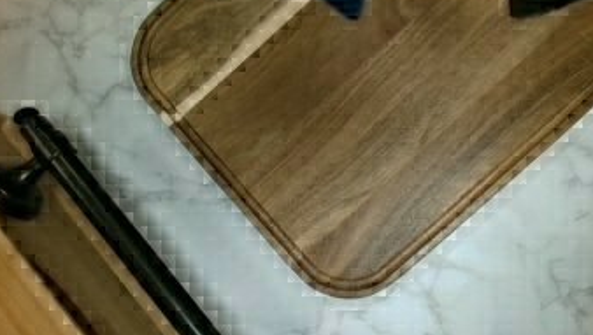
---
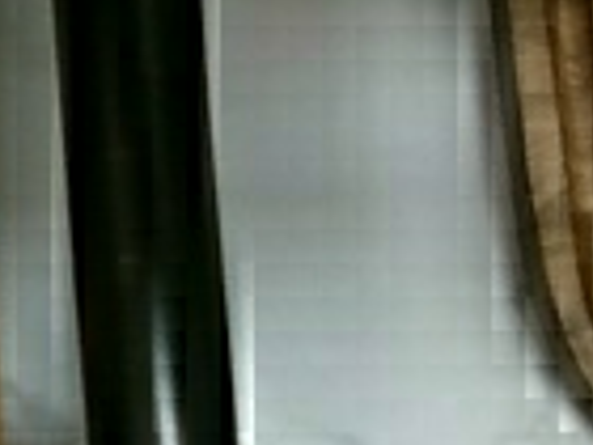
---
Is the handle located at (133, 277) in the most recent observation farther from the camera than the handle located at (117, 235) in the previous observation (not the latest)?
nope
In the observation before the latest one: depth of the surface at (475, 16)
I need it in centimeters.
43.7 cm
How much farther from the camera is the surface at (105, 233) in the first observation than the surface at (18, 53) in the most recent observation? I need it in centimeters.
12.6 cm
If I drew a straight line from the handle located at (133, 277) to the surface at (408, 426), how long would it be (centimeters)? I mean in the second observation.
10.3 cm
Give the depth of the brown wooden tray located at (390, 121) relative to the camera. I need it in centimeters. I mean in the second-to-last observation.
44.3 cm
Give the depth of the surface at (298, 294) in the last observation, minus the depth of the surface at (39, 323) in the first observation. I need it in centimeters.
-8.8 cm
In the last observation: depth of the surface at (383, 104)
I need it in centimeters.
26.9 cm
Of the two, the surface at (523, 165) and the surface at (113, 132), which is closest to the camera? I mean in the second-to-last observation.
the surface at (523, 165)
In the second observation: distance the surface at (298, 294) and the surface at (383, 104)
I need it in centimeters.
4.2 cm
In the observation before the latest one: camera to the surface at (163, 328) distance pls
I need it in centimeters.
45.2 cm
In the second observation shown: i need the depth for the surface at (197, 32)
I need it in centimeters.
18.4 cm
